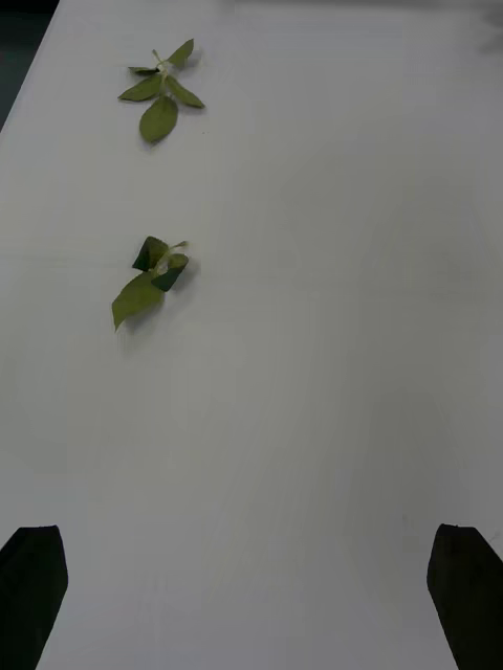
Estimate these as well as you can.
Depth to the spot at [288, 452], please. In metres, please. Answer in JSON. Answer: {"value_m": 0.345}
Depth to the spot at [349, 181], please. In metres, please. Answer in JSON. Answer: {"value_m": 0.443}
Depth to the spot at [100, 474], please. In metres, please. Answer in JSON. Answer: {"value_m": 0.346}
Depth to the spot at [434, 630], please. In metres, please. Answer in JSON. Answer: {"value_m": 0.296}
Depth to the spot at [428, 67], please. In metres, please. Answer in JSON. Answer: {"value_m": 0.499}
